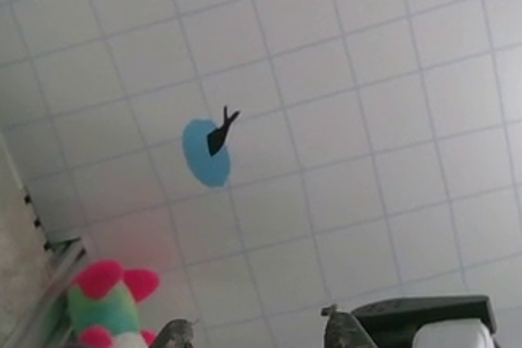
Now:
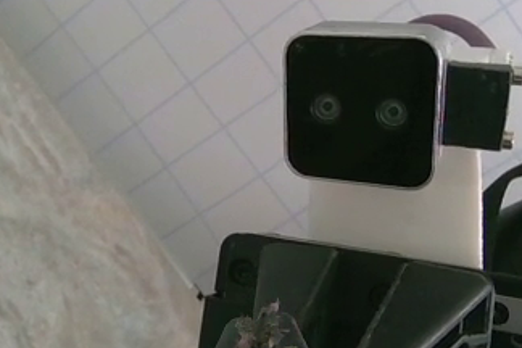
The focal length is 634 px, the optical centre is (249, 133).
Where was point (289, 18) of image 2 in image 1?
out of view
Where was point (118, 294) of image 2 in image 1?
out of view
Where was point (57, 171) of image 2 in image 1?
out of view
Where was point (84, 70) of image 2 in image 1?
out of view
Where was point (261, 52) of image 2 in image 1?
out of view
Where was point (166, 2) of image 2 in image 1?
out of view
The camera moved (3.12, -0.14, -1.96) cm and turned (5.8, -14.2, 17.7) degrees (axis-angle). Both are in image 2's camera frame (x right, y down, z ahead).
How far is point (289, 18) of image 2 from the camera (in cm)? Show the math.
Match in image 1: out of view, so can't triangulate
Estimated depth ≈ 69.5 cm
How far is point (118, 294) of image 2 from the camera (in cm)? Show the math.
Match in image 1: out of view, so can't triangulate
Estimated depth ≈ 60.0 cm
